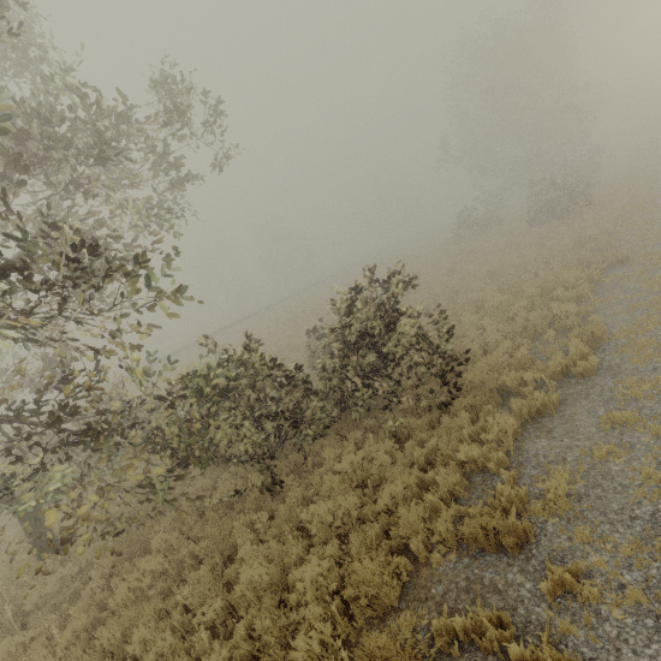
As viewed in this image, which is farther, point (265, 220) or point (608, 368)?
point (265, 220)

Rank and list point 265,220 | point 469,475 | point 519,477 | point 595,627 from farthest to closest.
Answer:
1. point 265,220
2. point 469,475
3. point 519,477
4. point 595,627

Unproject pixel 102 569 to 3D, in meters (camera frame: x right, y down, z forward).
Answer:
(-4.72, 4.96, 8.30)

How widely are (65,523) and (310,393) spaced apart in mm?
7748

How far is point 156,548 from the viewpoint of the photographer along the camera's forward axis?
8.47 meters

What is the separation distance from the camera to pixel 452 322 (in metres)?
14.2

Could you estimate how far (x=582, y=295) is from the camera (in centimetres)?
1200

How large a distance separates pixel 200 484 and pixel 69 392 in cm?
623

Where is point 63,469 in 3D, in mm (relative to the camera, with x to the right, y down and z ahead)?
(-4248, 2206, 6350)

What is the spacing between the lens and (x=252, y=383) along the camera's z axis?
9303 mm

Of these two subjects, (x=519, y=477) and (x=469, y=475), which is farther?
(x=469, y=475)

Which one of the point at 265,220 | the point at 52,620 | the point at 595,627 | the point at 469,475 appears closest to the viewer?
the point at 595,627

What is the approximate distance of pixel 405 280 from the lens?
10.4m

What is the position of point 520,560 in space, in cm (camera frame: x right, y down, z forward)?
(246, 296, 490)

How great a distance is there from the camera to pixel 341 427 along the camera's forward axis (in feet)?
32.4

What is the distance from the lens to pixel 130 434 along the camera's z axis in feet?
24.2

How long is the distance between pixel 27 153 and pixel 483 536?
9.95m

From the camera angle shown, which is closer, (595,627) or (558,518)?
(595,627)

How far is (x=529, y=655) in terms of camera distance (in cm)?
374
